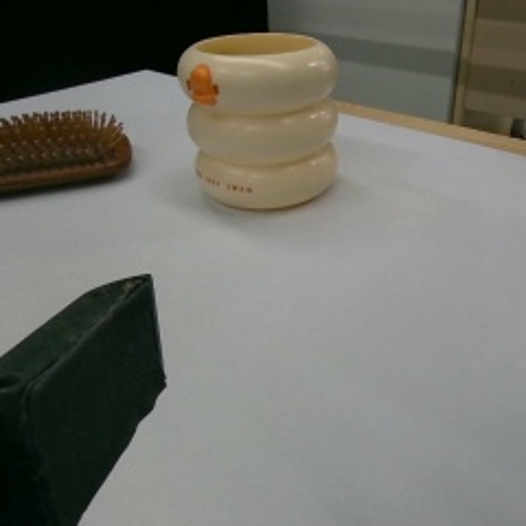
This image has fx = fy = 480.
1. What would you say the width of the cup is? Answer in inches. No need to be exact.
4 inches.
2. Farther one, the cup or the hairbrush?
The hairbrush.
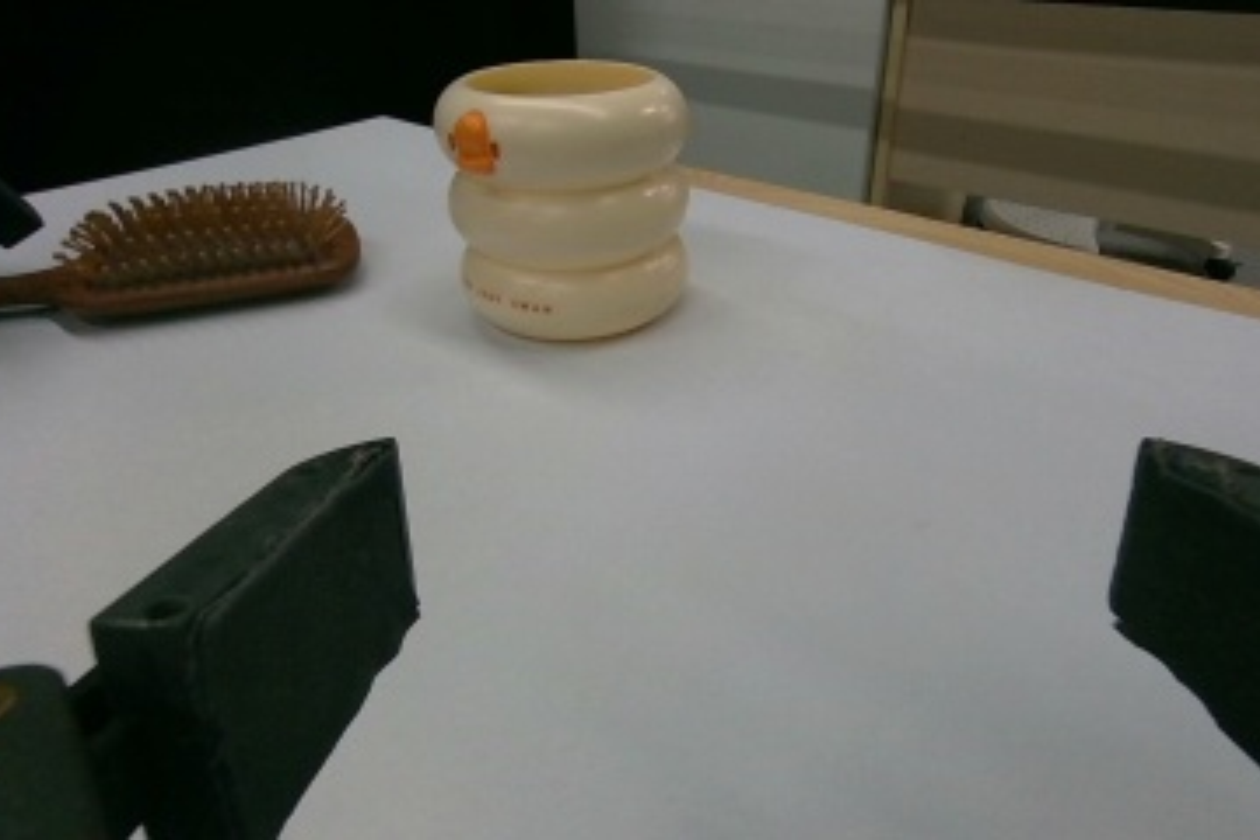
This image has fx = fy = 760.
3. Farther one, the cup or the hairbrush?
The hairbrush.
